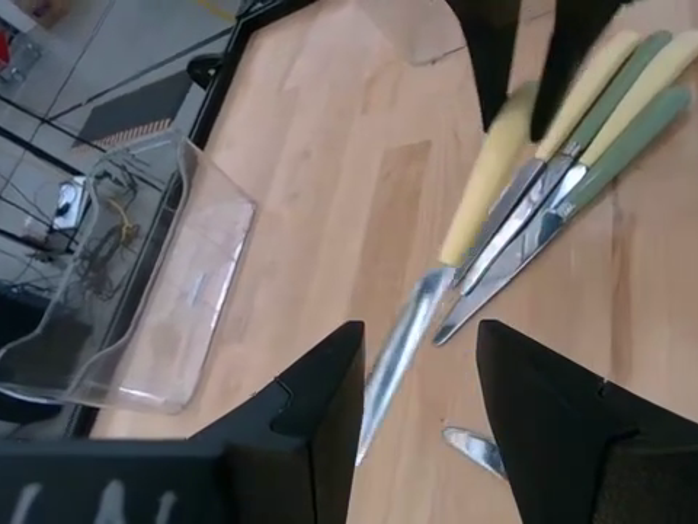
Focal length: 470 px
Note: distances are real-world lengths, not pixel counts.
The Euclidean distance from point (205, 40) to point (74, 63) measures 2.41 m.
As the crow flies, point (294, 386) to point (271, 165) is 0.48 m.
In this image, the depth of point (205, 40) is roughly 3.29 m.
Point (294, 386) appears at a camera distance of 0.07 m.
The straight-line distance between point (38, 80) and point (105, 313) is 5.87 m.
